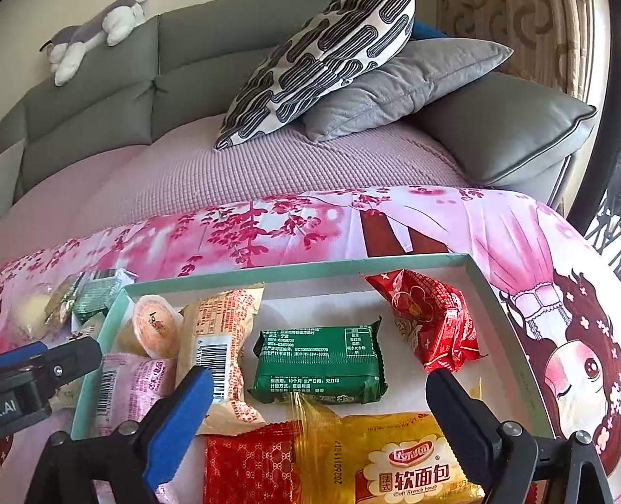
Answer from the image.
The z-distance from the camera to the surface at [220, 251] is 26.6 cm.
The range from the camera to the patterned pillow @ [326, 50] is 33.9 cm.
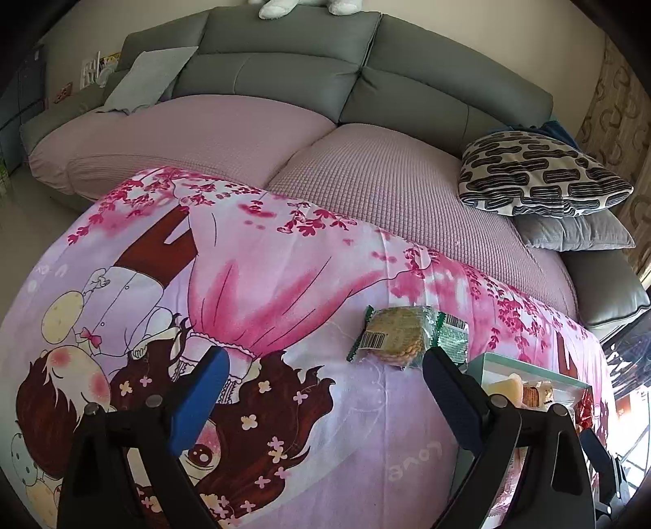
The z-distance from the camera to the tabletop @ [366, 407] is 18.3 cm.
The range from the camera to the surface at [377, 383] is 19.8 cm.
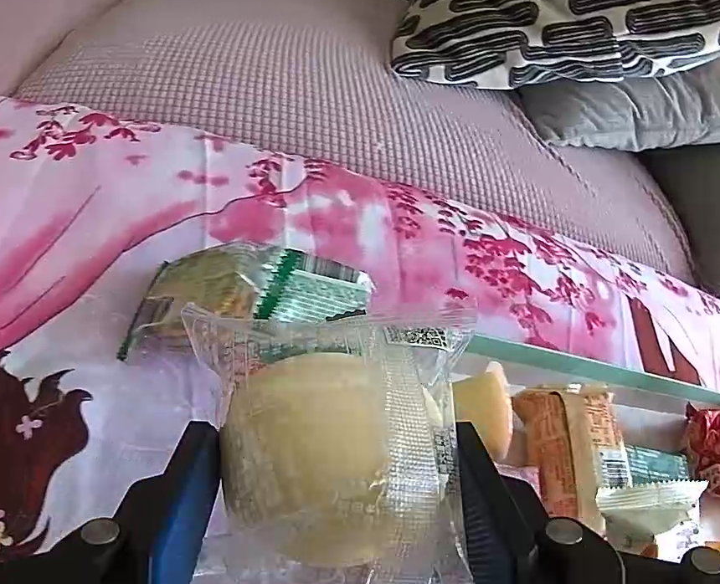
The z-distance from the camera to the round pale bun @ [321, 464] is 9.5 cm.
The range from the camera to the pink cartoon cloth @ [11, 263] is 21.8 cm.
